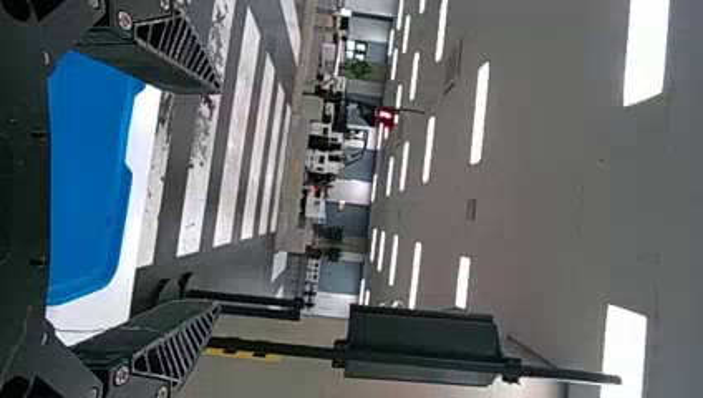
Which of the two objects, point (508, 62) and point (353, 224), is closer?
point (508, 62)

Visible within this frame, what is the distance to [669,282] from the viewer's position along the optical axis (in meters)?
1.705

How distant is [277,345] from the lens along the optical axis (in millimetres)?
1551

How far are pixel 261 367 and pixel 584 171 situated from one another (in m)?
2.480

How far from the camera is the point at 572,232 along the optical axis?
2466 mm

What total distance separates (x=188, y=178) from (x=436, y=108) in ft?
16.741

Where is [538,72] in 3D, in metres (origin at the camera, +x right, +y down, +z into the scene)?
(1.666, -1.125, 3.191)

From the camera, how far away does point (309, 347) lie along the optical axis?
154.4 centimetres

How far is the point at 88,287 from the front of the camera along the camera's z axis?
32.2cm

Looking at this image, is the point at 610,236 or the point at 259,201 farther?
the point at 259,201

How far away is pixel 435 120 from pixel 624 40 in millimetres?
4418

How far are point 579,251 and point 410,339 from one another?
4.865 ft

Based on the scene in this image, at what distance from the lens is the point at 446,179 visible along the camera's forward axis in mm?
5468

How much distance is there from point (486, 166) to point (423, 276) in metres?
2.598

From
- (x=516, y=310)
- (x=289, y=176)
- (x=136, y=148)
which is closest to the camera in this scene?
(x=136, y=148)

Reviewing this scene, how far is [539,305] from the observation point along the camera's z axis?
107.68 inches

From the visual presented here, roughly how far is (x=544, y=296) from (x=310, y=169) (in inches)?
281.10

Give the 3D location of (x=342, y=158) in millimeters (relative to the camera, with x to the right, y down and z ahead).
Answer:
(-271, -1105, 10145)

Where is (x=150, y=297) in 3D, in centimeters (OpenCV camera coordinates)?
(-119.9, 59.6, 211.5)

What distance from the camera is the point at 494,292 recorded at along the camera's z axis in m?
3.488

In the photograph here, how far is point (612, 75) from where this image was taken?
2.257 metres

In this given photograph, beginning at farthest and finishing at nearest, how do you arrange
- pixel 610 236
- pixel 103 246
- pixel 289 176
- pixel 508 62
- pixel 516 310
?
1. pixel 289 176
2. pixel 508 62
3. pixel 516 310
4. pixel 610 236
5. pixel 103 246

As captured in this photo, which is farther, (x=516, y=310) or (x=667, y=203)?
(x=516, y=310)
